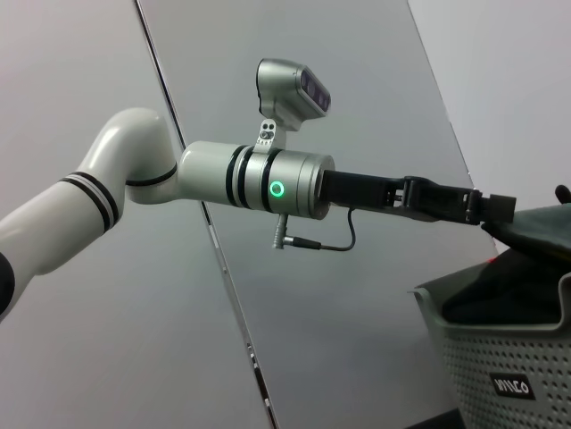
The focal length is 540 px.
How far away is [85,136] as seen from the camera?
2.376 feet

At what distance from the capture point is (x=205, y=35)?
2.508 feet

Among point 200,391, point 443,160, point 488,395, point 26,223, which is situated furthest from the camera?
point 443,160

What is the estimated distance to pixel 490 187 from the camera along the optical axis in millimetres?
787

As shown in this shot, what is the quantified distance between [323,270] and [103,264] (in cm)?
29.2

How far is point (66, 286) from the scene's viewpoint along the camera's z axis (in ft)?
2.274

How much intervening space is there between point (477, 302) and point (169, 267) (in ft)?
1.312

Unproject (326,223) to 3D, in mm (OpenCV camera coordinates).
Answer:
(50, 11, 761)

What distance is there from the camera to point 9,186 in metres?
0.704

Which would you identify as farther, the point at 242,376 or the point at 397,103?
the point at 397,103

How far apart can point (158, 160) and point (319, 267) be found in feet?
1.062

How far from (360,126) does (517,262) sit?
1.176 feet

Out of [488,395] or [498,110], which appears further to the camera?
[498,110]

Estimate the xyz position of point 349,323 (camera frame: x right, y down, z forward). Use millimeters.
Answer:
(79, 149, 744)

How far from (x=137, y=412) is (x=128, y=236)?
22.2cm

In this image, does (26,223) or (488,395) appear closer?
(26,223)

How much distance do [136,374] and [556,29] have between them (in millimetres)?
660

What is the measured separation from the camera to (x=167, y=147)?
0.505 metres

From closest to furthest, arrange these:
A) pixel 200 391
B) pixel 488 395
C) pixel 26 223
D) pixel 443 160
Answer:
pixel 26 223 → pixel 488 395 → pixel 200 391 → pixel 443 160

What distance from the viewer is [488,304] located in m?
0.465

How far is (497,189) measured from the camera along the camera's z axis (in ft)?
2.544

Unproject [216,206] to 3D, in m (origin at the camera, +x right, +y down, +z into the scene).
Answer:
(-0.103, -0.012, 0.736)

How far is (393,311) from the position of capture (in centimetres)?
75.8
